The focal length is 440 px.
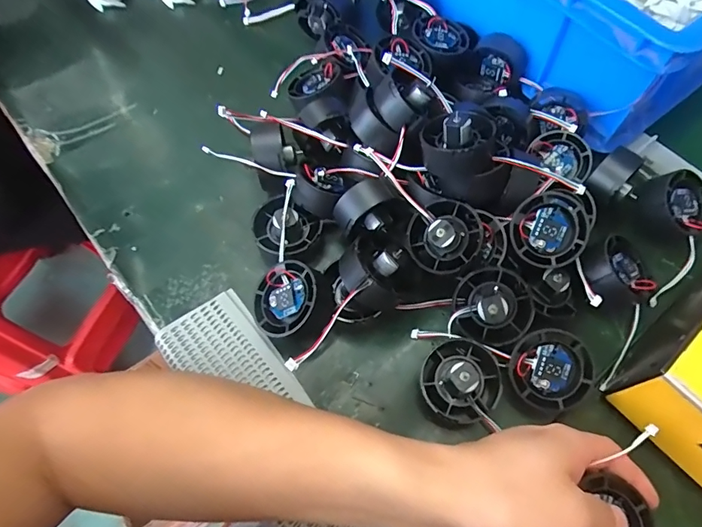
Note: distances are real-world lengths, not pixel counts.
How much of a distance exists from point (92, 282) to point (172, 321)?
1.021m

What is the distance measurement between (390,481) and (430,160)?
21.5cm

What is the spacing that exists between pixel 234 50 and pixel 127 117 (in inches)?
5.18

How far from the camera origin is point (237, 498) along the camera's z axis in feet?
0.795

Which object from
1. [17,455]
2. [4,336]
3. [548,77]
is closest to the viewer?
[17,455]

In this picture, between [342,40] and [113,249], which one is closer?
[113,249]

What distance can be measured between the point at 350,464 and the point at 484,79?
360 millimetres

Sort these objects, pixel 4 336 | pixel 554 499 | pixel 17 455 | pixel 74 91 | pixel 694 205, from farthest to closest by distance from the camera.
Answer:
pixel 4 336
pixel 74 91
pixel 694 205
pixel 17 455
pixel 554 499

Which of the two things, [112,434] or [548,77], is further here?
[548,77]

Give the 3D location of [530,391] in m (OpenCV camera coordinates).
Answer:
(0.118, 0.084, 0.281)

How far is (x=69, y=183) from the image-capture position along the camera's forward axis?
40.1 cm

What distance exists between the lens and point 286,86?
407mm

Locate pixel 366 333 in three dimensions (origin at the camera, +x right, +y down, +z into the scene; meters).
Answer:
(0.012, 0.051, 0.322)

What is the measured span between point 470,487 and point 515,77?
0.356 metres

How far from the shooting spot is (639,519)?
0.235m

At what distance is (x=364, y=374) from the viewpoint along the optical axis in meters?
0.309

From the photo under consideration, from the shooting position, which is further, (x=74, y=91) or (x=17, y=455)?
(x=74, y=91)

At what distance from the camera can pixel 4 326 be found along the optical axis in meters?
0.780

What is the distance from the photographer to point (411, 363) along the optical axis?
0.311m

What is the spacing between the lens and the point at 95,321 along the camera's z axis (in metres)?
0.911

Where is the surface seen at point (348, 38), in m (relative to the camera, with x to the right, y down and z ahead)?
(-0.001, -0.215, 0.426)

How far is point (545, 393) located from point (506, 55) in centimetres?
29.9

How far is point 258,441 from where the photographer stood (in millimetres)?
229
